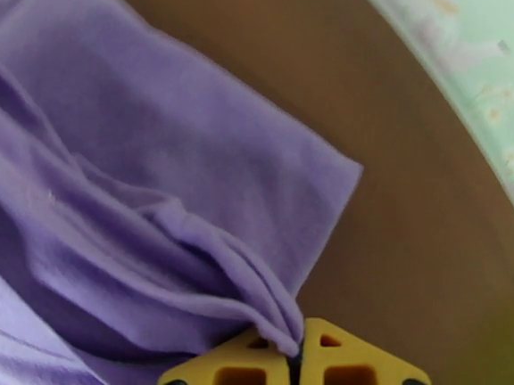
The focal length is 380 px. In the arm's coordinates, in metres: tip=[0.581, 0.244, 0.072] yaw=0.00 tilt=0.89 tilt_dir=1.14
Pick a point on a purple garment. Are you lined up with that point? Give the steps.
Purple garment: at (145, 212)
Going straight down, the gripper lands at: (245, 301)
Error right in the picture ≈ -0.041 m
Error up in the picture ≈ 0.029 m
Picture right, in the arm's axes = (cos(yaw), sin(yaw)) = (cos(0.00), sin(0.00)) = (1.000, 0.000)
Picture up, in the arm's axes = (-sin(yaw), cos(yaw)) = (0.000, 1.000)
Move = error right * picture right + error up * picture up = -0.041 * (1.000, 0.000) + 0.029 * (0.000, 1.000) = (-0.041, 0.029) m
Target = tip + move = (0.581, 0.244) + (-0.041, 0.029) = (0.540, 0.273) m
Distance to move = sqrt((-0.041)^2 + 0.029^2) = 0.050 m
Lined up (within 0.02 m)? 0.050 >= 0.02, so no
